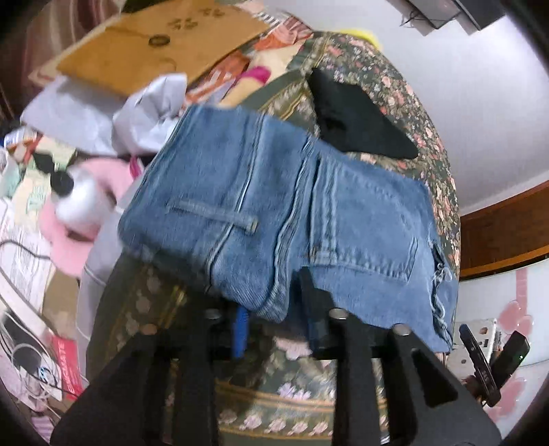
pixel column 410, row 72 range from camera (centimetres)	96.8
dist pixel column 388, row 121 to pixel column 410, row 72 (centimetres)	118.1
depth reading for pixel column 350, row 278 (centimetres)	14.6
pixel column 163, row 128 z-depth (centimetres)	26.0
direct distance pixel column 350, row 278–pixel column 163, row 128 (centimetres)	30.8
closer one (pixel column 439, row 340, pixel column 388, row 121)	pixel column 439, row 340
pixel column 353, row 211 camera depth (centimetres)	17.6
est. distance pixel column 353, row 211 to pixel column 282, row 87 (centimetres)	25.3
